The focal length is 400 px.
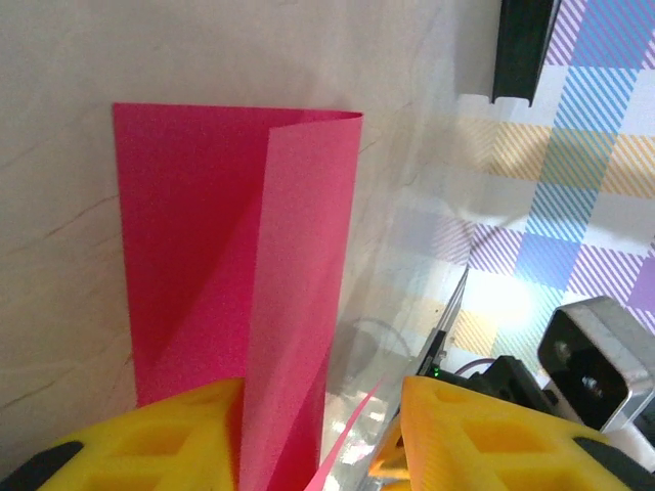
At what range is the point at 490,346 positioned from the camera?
782 mm

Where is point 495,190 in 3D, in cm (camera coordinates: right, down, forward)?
(30.0, -9.7, 68.8)

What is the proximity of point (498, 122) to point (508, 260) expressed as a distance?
0.810 ft

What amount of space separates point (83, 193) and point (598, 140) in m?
0.717

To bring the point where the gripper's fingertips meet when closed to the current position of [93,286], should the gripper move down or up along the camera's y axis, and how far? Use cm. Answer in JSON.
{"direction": "up", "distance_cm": 2.8}

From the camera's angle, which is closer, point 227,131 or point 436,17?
point 227,131

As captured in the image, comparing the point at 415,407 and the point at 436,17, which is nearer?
the point at 415,407

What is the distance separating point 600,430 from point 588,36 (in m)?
0.612

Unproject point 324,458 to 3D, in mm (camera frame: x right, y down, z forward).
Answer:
(2, 116, 218)

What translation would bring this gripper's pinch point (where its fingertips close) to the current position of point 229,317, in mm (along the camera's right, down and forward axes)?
(-25, -16, 14)

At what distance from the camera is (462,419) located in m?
0.070

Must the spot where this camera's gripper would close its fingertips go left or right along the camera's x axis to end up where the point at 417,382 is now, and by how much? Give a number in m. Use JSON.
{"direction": "right", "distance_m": 0.019}

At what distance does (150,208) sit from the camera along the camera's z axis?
76 mm

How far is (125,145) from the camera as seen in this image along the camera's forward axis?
6.8 centimetres

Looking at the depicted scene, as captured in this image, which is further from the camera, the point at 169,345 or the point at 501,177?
the point at 501,177

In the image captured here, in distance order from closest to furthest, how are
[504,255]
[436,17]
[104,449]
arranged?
[104,449]
[436,17]
[504,255]

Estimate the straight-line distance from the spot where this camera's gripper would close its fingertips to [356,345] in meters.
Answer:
0.131

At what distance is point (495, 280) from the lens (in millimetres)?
736

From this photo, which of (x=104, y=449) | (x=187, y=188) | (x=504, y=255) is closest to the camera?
(x=104, y=449)

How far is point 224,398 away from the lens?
7.8cm

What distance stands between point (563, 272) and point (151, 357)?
0.741 meters

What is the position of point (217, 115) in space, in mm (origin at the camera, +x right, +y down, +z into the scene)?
(-22, -28, 85)

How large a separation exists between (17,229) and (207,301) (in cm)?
4.6

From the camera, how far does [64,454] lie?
0.061m

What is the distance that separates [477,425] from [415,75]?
0.173 meters

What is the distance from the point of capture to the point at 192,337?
0.096m

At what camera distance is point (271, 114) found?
10.2 centimetres
